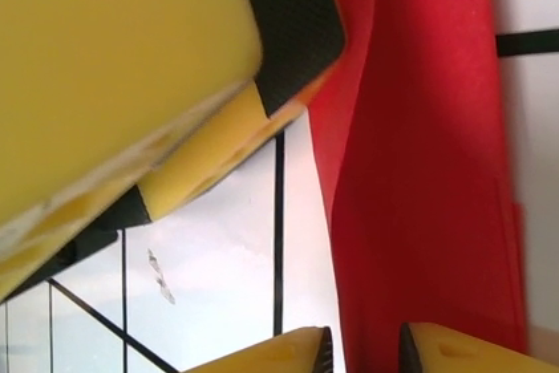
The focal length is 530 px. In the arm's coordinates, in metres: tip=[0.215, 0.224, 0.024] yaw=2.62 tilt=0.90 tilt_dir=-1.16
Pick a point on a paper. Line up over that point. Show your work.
Paper: pixel (422, 100)
Going straight down, the gripper lands at: (401, 339)
Gap right in the image ≈ 0.006 m
Gap up in the image ≈ 0.045 m
Image right, in the arm's axes = (cos(yaw), sin(yaw)) = (cos(2.62), sin(2.62)) = (-0.867, 0.498)
Image up, in the arm's axes = (-sin(yaw), cos(yaw)) = (-0.498, -0.867)
Move = gap right × image right + gap up × image up = 0.006 × (-0.867, 0.498) + 0.045 × (-0.498, -0.867) = (-0.028, -0.036) m
Target = tip + move = (0.215, 0.224) + (-0.028, -0.036) = (0.187, 0.188) m
Length of the move = √((-0.028)² + (-0.036)²) = 0.046 m
Lined up already (within 0.02 m)? 0.046 ≥ 0.02, so no
